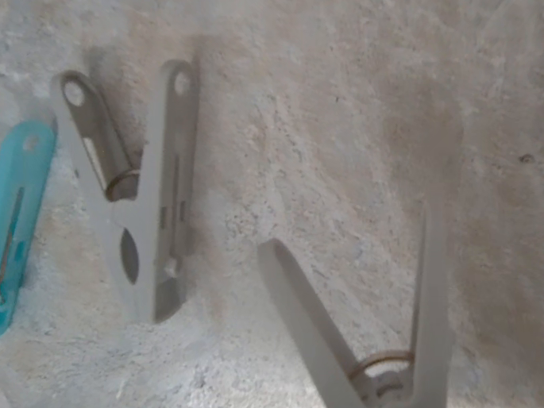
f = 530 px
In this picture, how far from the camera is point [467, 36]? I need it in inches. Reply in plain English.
Point [467, 36] sits 4.1 in from the camera.
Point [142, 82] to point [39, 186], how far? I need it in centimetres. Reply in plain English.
Going straight from point [142, 82] to point [39, 186] covers 3.7 cm.
